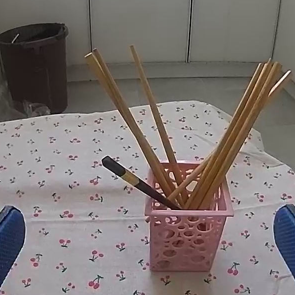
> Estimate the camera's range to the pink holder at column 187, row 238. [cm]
28.4 cm
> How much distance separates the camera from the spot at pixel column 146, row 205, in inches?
10.6 in
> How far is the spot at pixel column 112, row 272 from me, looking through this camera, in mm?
322 mm
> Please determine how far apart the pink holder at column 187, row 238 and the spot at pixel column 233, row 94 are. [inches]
41.8 in
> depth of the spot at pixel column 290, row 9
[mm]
1079 mm
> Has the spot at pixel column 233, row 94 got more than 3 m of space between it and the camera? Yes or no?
no
